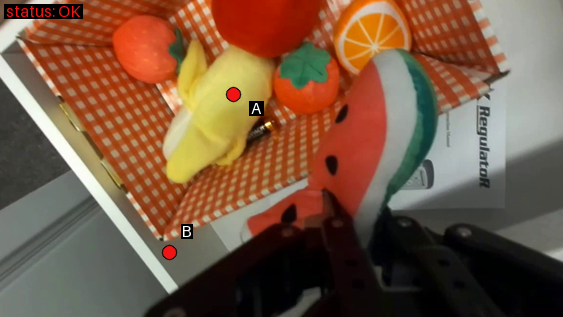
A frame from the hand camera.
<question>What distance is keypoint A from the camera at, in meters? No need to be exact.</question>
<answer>The camera sees keypoint A at a depth of 0.28 meters.</answer>
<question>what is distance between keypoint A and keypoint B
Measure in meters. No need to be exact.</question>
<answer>The distance from keypoint A to keypoint B is 0.16 meters.</answer>
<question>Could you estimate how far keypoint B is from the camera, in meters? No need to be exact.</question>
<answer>The scene depth at keypoint B is 0.32 meters.</answer>
